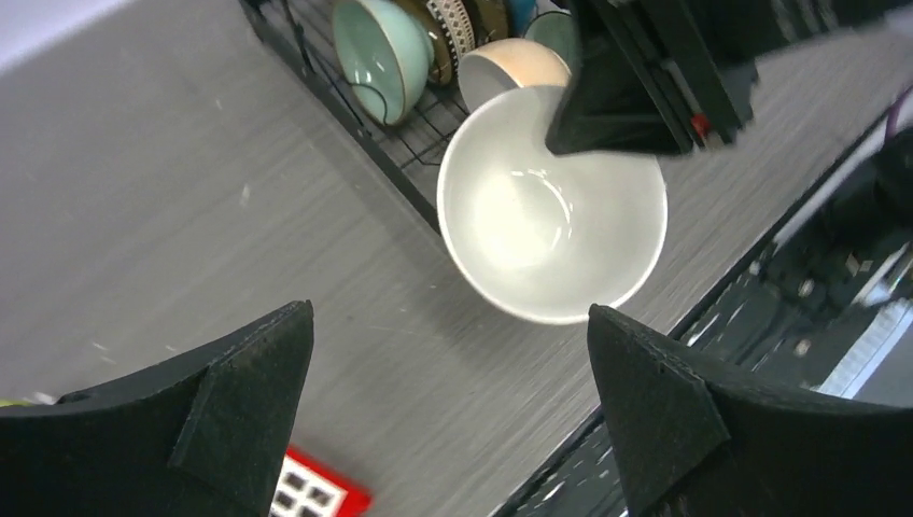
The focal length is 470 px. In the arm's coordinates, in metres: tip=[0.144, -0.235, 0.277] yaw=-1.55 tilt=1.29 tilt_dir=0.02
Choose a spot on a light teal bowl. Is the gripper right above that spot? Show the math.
Light teal bowl: at (378, 70)
Where the gripper would land: (450, 409)
Error right in the picture: about -0.075 m
Error up in the picture: about 0.322 m
Picture right, in the arm's axes = (cos(yaw), sin(yaw)) = (cos(-1.55), sin(-1.55)) = (0.021, -1.000)
Picture up, in the arm's axes = (-sin(yaw), cos(yaw)) = (1.000, 0.021)
Move = error right * picture right + error up * picture up = -0.075 * (0.021, -1.000) + 0.322 * (1.000, 0.021) = (0.320, 0.082) m
Target = tip + move = (0.144, -0.235) + (0.320, 0.082) = (0.464, -0.153) m
Length of the move = sqrt(0.320^2 + 0.082^2) = 0.330 m
Lined up (within 0.02 m)? 0.330 >= 0.02, so no
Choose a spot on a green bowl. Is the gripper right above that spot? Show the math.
Green bowl: at (549, 31)
Where the gripper would land: (450, 409)
Error right in the picture: about 0.088 m
Error up in the picture: about 0.314 m
Picture right, in the arm's axes = (cos(yaw), sin(yaw)) = (cos(-1.55), sin(-1.55)) = (0.021, -1.000)
Picture up, in the arm's axes = (-sin(yaw), cos(yaw)) = (1.000, 0.021)
Move = error right * picture right + error up * picture up = 0.088 * (0.021, -1.000) + 0.314 * (1.000, 0.021) = (0.316, -0.081) m
Target = tip + move = (0.144, -0.235) + (0.316, -0.081) = (0.460, -0.316) m
Length of the move = sqrt(0.316^2 + (-0.081)^2) = 0.326 m
Lined up (within 0.02 m)? 0.326 >= 0.02, so no
